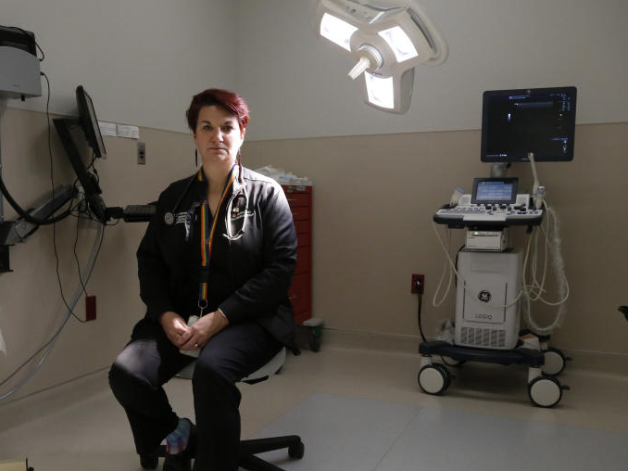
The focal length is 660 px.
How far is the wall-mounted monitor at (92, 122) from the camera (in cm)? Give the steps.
Opposite edges: (77, 86), (99, 158)
True size ≈ 32.2 cm
Apparent size = √((99 - 77)² + (158 - 86)²) = 75 px
Depth = focal length · true size / apparent size = 660 · 32.2 / 75 = 283.4 cm
